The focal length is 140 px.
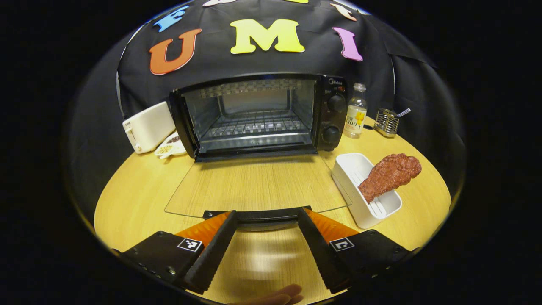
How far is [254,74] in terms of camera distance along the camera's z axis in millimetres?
171

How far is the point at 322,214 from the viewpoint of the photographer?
169 mm

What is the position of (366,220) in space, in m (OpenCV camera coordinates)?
(0.122, 0.092, 0.119)

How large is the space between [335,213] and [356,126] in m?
0.281

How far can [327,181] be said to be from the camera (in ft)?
0.733

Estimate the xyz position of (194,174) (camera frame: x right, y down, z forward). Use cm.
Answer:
(-16.4, 4.8, 26.2)

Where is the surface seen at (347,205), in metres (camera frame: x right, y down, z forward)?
(0.120, 0.086, 0.169)

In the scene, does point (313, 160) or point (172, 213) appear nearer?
point (172, 213)

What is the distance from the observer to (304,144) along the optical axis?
275mm

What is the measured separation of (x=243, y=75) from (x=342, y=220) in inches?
11.28

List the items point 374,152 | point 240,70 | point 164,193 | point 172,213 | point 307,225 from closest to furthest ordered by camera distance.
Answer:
1. point 307,225
2. point 172,213
3. point 164,193
4. point 374,152
5. point 240,70

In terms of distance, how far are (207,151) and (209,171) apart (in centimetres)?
4.9

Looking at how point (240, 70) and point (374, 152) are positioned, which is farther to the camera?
point (240, 70)

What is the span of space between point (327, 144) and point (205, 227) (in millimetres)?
263

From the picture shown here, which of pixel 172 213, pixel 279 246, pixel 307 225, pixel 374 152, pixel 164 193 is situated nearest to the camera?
pixel 307 225

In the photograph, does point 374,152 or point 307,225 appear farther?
point 374,152

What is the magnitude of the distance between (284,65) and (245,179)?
0.537 m

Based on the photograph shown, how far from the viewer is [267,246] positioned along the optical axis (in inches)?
5.43

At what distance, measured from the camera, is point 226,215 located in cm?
12.9

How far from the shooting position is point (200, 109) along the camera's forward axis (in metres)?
0.263

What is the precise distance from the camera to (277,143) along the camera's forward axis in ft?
0.926

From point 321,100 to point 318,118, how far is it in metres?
0.040

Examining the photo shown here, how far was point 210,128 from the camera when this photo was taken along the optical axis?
325mm
